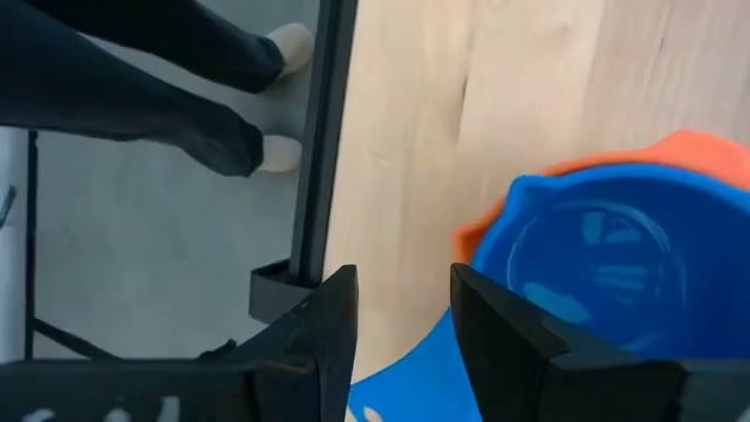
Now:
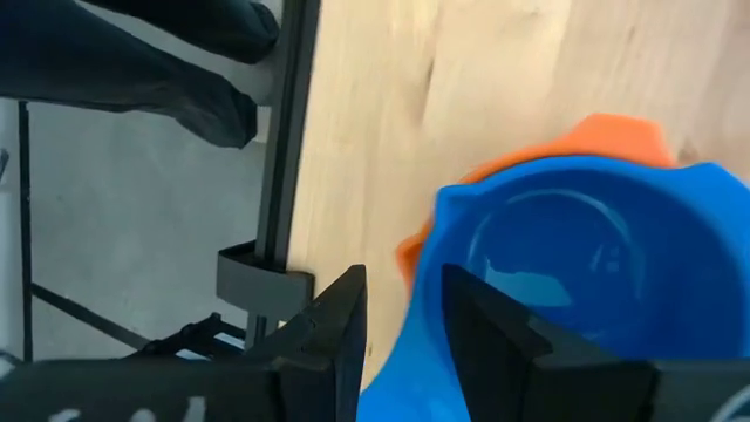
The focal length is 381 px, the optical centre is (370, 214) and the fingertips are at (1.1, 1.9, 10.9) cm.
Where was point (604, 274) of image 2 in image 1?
[641, 289]
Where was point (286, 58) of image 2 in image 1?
[323, 60]
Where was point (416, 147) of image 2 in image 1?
[452, 161]
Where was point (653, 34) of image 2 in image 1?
[683, 45]
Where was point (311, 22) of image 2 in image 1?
[347, 27]
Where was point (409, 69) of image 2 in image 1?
[444, 86]
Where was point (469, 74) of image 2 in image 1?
[503, 89]
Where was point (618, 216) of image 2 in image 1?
[661, 231]
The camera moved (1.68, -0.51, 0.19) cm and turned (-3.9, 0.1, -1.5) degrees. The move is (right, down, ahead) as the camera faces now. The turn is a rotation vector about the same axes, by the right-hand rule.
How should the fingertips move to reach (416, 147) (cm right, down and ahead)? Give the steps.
Same point in image 1: (452, 161)
Lens distortion: small
With the camera's turn undone = (452, 161) rotated by (3.9, -0.1, 1.5) degrees = (454, 136)
Parallax in x = 454 − 416 = 38 px
Pixels from centre = 454 − 370 = 84 px
Depth = (focal length × move right − pixels from centre × move ahead) ÷ parallax = (381 × 1.68 − 84 × 0.19) ÷ 38 = (640.08 − 15.96) ÷ 38 = 624.12 ÷ 38 = 16.4 cm
Right of the camera = (x − centre x) × depth ÷ focal length = (416 − 370) × 16.4 ÷ 381 = 2.0 cm
Down from the camera = (y − centre y) × depth ÷ focal length = (147 − 214) × 16.4 ÷ 381 = -2.9 cm
From the fingertips = (right, down, depth) − fingertips = (2.0, -2.9, 16.4) − (1.1, 1.9, 10.9) = (0.9, -4.8, 5.5) cm
Between the fingers? no
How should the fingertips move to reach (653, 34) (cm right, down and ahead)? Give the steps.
Same point in image 1: (683, 45)
Lens distortion: small
With the camera's turn undone = (683, 45) rotated by (3.9, -0.1, 1.5) degrees = (697, 22)
Parallax in x = 697 − 653 = 44 px
Pixels from centre = 697 − 370 = 327 px
Depth = (focal length × move right − pixels from centre × move ahead) ÷ parallax = (381 × 1.68 − 327 × 0.19) ÷ 44 = (640.08 − 62.13) ÷ 44 = 577.95 ÷ 44 = 13.1 cm
Right of the camera ≈ 9.9 cm
Down from the camera ≈ -6.3 cm
From the fingertips = (right, down, depth) − fingertips = (9.9, -6.3, 13.1) − (1.1, 1.9, 10.9) = (8.8, -8.2, 2.2) cm
Between the fingers? no
